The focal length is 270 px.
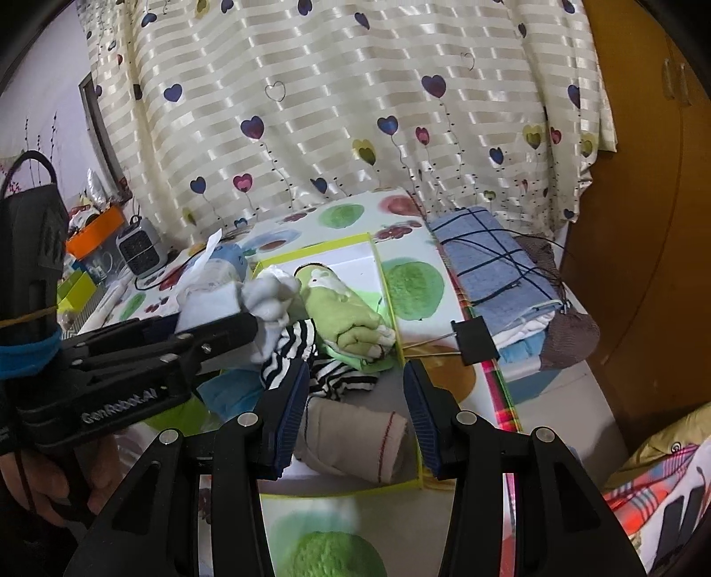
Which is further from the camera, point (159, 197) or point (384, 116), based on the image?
point (159, 197)

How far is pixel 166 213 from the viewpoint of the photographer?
60.4cm

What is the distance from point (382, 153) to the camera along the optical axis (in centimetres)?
58.8

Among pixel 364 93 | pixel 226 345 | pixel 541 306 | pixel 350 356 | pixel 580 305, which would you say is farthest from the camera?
pixel 580 305

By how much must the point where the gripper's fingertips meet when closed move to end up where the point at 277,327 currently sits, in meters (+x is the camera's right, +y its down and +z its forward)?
(-0.048, -0.018, 0.036)

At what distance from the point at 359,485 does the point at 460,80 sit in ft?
2.466

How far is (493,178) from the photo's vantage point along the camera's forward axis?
2.034ft

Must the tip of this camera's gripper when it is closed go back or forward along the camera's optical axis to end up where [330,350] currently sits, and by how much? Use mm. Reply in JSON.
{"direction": "forward", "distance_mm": 67}

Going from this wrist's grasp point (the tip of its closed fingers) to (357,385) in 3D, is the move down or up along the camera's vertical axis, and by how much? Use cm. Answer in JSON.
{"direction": "down", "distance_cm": 2.7}

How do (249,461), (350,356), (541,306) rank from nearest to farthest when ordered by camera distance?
1. (249,461)
2. (350,356)
3. (541,306)

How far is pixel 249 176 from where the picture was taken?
0.610m

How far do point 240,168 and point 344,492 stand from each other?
27.49 inches

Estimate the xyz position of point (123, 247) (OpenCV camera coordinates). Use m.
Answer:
(-0.550, -0.122, 0.473)

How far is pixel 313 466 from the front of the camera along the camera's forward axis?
5.35 inches

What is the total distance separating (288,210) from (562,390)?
1068 mm

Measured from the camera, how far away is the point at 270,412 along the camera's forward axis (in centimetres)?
8.0

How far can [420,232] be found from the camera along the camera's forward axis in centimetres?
36.7

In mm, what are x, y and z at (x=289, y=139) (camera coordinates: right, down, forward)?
(-153, -375, 556)

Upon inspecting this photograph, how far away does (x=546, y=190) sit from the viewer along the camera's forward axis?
0.633 m

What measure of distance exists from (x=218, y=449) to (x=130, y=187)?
806 millimetres

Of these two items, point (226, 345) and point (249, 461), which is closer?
point (249, 461)

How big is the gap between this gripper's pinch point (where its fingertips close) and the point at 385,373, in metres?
0.085

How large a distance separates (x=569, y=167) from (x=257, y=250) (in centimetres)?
79.9

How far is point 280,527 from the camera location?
13.3 cm

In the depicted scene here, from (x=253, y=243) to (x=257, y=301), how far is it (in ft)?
1.218

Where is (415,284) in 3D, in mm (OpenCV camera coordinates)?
(66, -15, 290)
